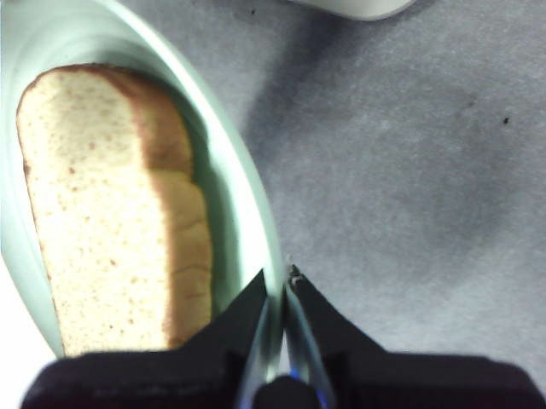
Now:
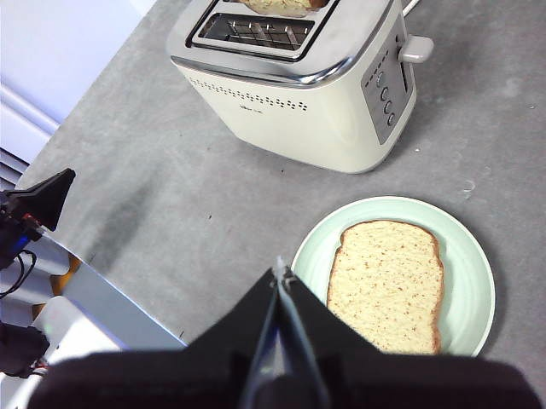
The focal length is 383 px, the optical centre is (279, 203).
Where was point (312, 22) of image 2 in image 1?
out of view
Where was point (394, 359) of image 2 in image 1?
on the gripper
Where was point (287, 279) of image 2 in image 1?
on the gripper
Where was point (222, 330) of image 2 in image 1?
on the gripper
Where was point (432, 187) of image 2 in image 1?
[500, 48]
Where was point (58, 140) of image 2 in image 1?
out of view
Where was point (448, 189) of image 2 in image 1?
[527, 52]
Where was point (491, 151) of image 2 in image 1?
out of view
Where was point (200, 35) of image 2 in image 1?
out of view
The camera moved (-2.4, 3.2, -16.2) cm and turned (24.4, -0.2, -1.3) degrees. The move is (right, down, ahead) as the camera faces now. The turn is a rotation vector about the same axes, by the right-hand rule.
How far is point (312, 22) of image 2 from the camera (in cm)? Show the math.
In image 1: out of view, so can't triangulate
Estimated depth ≈ 36.7 cm
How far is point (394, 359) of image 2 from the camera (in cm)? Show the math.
In image 1: it moves with the camera, so can't triangulate
Estimated depth ≈ 5.7 cm
